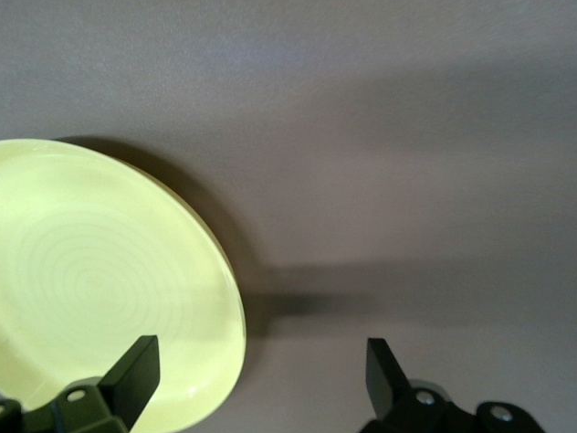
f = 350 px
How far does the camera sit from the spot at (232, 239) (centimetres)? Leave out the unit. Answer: 18.0
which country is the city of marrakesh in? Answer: marrakesh is in morocco.
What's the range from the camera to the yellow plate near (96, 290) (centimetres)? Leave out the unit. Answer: 19.9
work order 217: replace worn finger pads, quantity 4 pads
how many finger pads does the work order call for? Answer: it calls for 4 pads.
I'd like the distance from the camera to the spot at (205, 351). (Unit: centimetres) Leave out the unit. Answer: 20.2
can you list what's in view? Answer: there's a pale yellow-green plate and the two black jaws of a gripper.
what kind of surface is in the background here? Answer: a plain grey surface
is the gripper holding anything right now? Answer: no, the jaws are open with nothing gripped between them, though one of them overlaps the edge of the dish in view.
